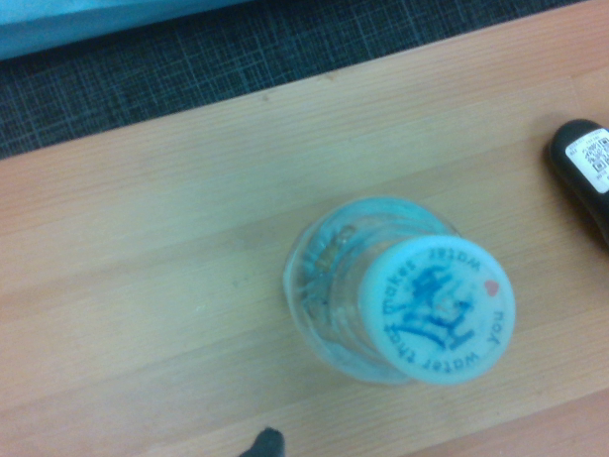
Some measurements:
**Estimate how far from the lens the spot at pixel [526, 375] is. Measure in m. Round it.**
about 0.35m

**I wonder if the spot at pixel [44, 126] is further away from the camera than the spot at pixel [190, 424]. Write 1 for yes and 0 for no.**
1

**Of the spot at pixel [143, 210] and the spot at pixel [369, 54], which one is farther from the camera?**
the spot at pixel [369, 54]

